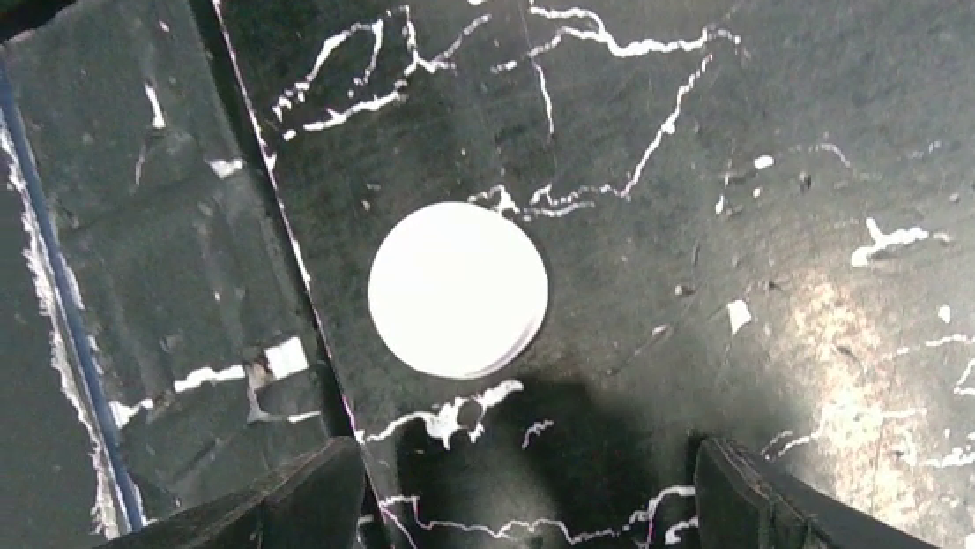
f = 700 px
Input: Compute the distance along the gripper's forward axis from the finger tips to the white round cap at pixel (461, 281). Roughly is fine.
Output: Approximately 0.03 m.
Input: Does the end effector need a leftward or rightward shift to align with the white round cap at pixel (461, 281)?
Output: Left.
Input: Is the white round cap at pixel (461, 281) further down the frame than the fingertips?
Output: No.
